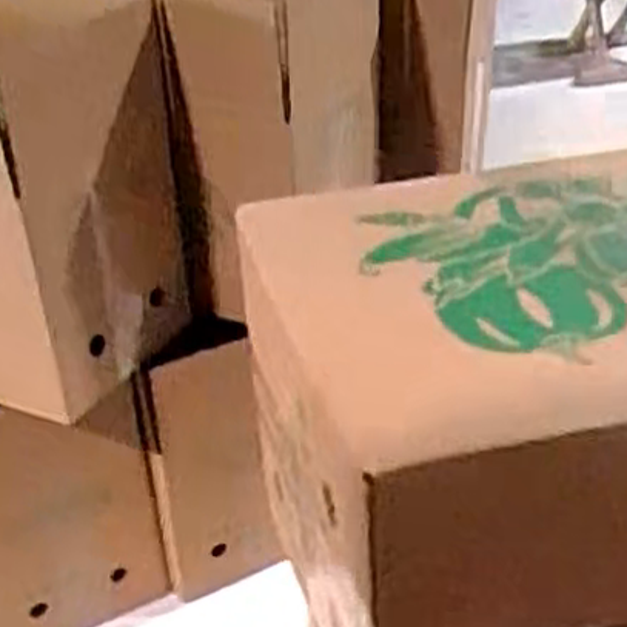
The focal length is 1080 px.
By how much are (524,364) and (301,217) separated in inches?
5.71

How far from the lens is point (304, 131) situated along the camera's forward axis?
0.992 meters

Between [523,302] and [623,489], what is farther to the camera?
[523,302]

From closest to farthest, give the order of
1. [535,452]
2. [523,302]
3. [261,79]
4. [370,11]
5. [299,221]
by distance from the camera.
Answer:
1. [535,452]
2. [523,302]
3. [299,221]
4. [261,79]
5. [370,11]

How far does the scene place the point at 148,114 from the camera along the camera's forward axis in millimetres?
807

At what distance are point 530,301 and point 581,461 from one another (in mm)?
81

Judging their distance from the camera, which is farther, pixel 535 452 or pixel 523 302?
pixel 523 302

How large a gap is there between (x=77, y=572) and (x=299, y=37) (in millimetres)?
502

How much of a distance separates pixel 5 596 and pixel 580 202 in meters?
0.661

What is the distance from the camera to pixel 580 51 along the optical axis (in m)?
2.131

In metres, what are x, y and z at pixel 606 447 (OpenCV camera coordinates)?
(0.100, 0.046, 0.363)

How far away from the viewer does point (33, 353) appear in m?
0.795

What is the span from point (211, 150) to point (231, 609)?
1.421 feet

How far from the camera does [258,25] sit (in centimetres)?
77.7

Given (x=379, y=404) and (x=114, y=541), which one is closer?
(x=379, y=404)

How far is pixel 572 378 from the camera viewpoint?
378mm

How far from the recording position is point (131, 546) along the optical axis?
3.194ft

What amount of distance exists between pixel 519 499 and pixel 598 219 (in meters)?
0.161

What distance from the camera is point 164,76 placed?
2.669ft

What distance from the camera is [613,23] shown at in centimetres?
230.5

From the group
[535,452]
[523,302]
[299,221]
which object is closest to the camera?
[535,452]

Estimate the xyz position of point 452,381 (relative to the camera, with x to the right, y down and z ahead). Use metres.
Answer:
(0.049, 0.024, 0.380)

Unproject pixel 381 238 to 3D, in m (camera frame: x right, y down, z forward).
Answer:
(0.029, -0.031, 0.471)
